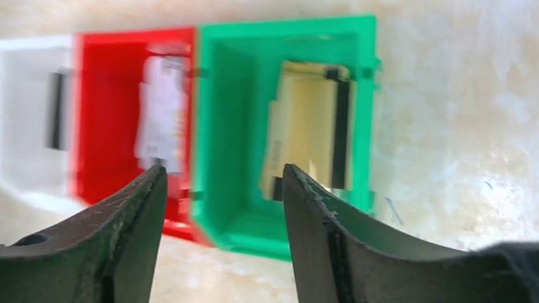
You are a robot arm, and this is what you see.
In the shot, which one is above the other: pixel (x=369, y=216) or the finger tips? the finger tips
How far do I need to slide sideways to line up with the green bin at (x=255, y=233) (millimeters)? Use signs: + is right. +21
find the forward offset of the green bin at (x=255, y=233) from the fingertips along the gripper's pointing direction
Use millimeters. 32
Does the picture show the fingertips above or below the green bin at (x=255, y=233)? above
